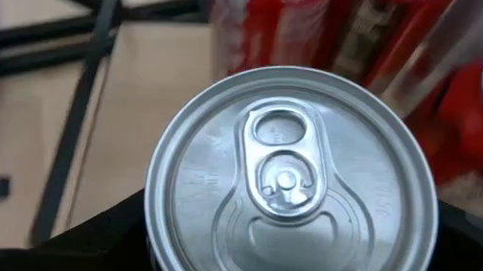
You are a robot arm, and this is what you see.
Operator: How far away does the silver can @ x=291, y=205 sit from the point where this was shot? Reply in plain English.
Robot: The silver can @ x=291, y=205 appears at a camera distance of 6.5cm.
